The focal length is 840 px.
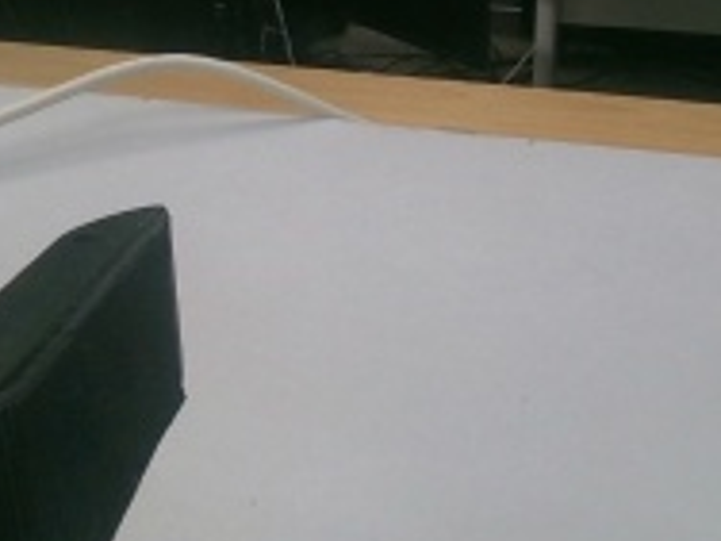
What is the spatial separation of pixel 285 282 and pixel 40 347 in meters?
0.23

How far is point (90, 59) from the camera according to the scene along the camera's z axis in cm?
52.1

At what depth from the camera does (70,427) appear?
0.07m

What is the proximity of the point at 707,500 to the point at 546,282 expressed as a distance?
9.8cm

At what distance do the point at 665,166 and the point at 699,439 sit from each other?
0.16m

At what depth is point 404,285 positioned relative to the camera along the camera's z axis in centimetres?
29.8

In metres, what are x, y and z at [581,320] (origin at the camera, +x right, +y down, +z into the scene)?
(0.074, 0.016, 0.278)

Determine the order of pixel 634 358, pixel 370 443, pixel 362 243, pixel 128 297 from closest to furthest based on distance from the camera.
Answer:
1. pixel 128 297
2. pixel 370 443
3. pixel 634 358
4. pixel 362 243

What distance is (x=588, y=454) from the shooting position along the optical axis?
23.3 centimetres

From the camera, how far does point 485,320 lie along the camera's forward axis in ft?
0.92

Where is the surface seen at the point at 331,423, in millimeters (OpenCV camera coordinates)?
(-8, 44, 247)

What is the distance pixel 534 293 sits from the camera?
0.954ft

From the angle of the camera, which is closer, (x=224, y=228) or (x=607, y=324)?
(x=607, y=324)

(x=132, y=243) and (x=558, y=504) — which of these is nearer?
(x=132, y=243)

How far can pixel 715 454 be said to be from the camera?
9.08 inches

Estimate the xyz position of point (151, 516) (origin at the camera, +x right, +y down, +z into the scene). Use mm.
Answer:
(-54, 63, 225)

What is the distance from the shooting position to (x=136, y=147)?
393 mm

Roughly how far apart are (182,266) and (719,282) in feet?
0.64

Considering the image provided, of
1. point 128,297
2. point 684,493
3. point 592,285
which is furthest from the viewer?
point 592,285

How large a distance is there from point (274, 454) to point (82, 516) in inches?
6.57

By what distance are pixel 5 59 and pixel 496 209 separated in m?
0.36

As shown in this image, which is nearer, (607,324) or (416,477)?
(416,477)

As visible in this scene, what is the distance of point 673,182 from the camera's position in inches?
13.65
